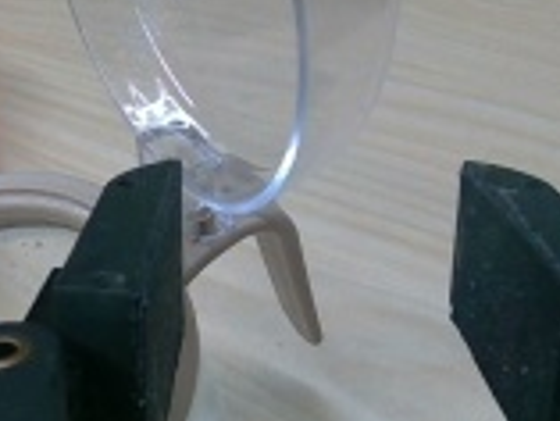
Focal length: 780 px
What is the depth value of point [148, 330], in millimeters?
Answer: I'd say 75 millimeters.
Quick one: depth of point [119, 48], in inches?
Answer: Roughly 5.8 inches from the viewpoint.
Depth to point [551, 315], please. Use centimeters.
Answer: That's 7.8 centimeters.
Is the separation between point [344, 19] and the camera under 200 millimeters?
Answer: Yes.
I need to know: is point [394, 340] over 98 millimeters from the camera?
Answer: Yes.
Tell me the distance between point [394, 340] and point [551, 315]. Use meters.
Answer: approx 0.160 meters
